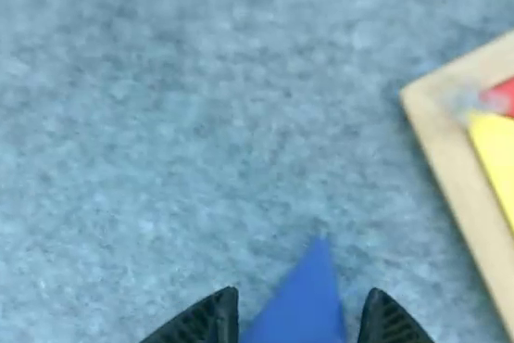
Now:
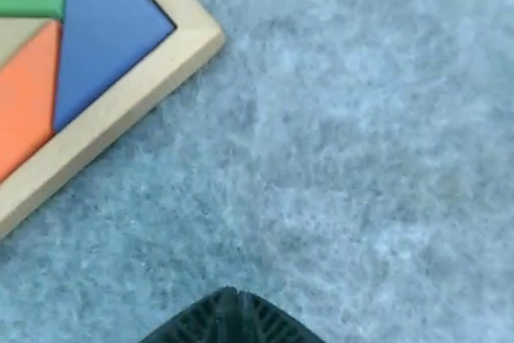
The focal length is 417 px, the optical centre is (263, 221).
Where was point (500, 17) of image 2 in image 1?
out of view
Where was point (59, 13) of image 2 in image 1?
out of view
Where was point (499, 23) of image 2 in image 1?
out of view
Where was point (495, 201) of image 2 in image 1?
out of view
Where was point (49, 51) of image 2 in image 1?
out of view
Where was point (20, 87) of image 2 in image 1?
out of view
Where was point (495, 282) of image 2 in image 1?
out of view
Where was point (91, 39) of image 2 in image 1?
out of view
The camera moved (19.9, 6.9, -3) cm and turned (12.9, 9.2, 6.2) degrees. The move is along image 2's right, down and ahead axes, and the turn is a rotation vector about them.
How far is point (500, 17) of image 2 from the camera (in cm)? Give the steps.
Match in image 1: out of view, so can't triangulate
Estimated depth ≈ 12.1 cm
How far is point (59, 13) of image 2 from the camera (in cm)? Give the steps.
Match in image 1: out of view, so can't triangulate
Estimated depth ≈ 12.7 cm
